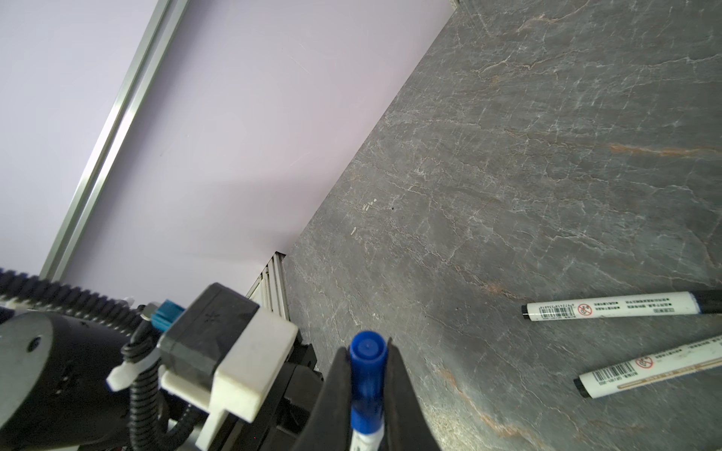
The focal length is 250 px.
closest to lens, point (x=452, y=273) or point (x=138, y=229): Point (x=452, y=273).
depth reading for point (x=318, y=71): 511 millimetres.
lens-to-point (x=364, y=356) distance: 81 millimetres.
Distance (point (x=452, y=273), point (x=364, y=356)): 252 millimetres.
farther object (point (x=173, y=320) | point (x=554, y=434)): Point (x=554, y=434).
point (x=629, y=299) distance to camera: 187 millimetres.
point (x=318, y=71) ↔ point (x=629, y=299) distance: 547 millimetres.
